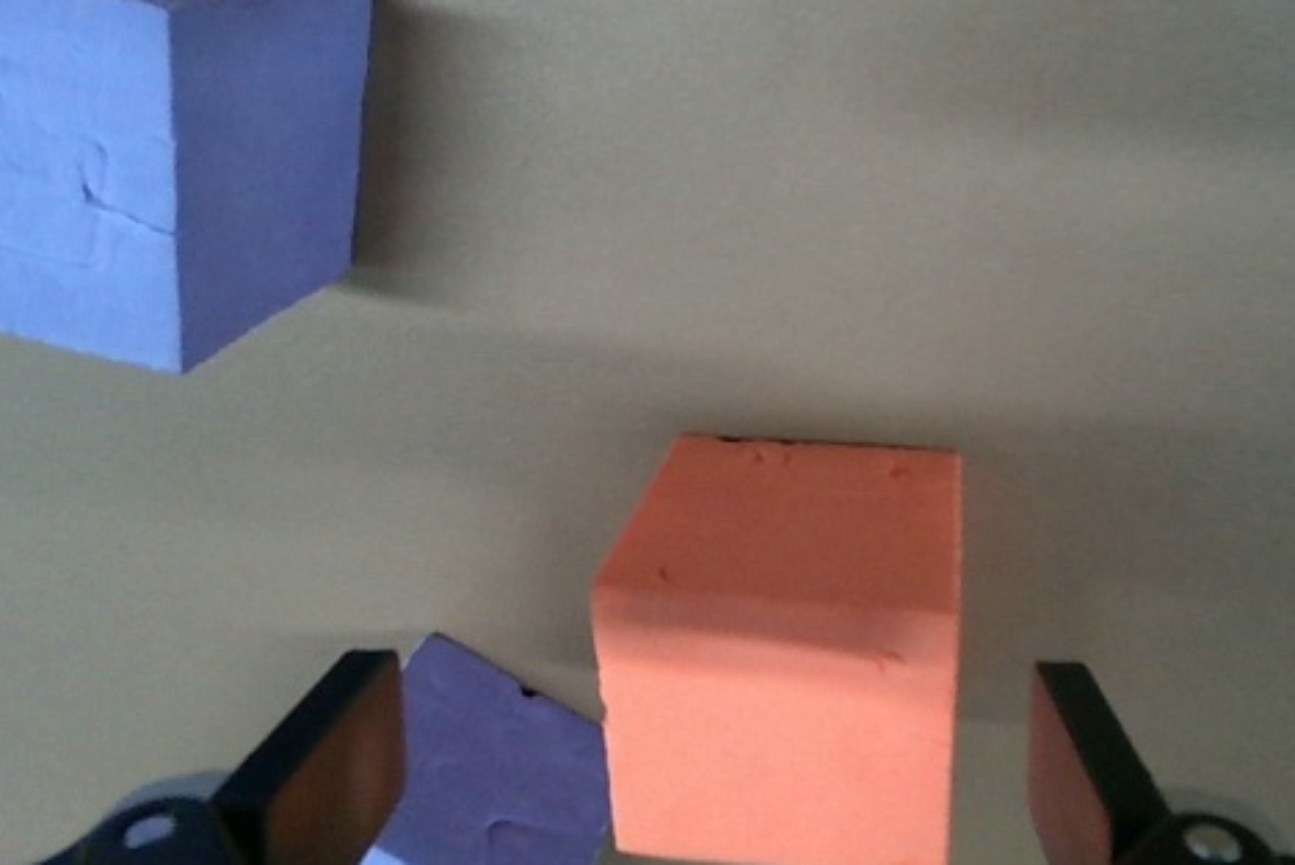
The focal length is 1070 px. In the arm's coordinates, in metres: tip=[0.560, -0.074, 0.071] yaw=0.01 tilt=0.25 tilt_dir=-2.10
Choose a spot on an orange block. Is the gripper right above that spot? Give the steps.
Orange block: at (780, 587)
Going straight down, the gripper lands at: (737, 645)
Gap right in the picture ≈ 0.007 m
Gap up in the picture ≈ 0.010 m
Picture right, in the arm's axes = (cos(yaw), sin(yaw)) = (cos(0.01), sin(0.01)) = (1.000, 0.010)
Picture up, in the arm's axes = (-sin(yaw), cos(yaw)) = (-0.010, 1.000)
Move = gap right × picture right + gap up × picture up = 0.007 × (1.000, 0.010) + 0.010 × (-0.010, 1.000) = (0.007, 0.010) m
Goal = tip + move = (0.560, -0.074) + (0.007, 0.010) = (0.567, -0.064) m
Distance to move = √(0.007² + 0.010²) = 0.012 m
Lined up (within 0.02 m)? 0.012 < 0.02, so yes
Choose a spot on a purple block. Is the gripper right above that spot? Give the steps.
Purple block: at (503, 816)
Going straight down, the gripper lands at: (737, 645)
Gap right in the picture ≈ -0.059 m
Gap up in the picture ≈ -0.066 m
Picture right, in the arm's axes = (cos(yaw), sin(yaw)) = (cos(0.01), sin(0.01)) = (1.000, 0.010)
Picture up, in the arm's axes = (-sin(yaw), cos(yaw)) = (-0.010, 1.000)
Move = gap right × picture right + gap up × picture up = -0.059 × (1.000, 0.010) + (-0.066) × (-0.010, 1.000) = (-0.058, -0.067) m
Goal = tip + move = (0.560, -0.074) + (-0.058, -0.067) = (0.502, -0.141) m
Distance to move = √((-0.058)² + (-0.067)²) = 0.089 m
Lined up (within 0.02 m)? 0.089 ≥ 0.02, so no
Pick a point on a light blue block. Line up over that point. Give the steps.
Light blue block: at (128, 131)
Going straight down, the gripper lands at: (737, 645)
Gap right in the picture ≈ -0.093 m
Gap up in the picture ≈ 0.087 m
Picture right, in the arm's axes = (cos(yaw), sin(yaw)) = (cos(0.01), sin(0.01)) = (1.000, 0.010)
Picture up, in the arm's axes = (-sin(yaw), cos(yaw)) = (-0.010, 1.000)
Move = gap right × picture right + gap up × picture up = -0.093 × (1.000, 0.010) + 0.087 × (-0.010, 1.000) = (-0.094, 0.086) m
Goal = tip + move = (0.560, -0.074) + (-0.094, 0.086) = (0.466, 0.012) m
Distance to move = √((-0.094)² + 0.086²) = 0.127 m
Lined up before moving (within 0.02 m)? 0.127 ≥ 0.02, so no
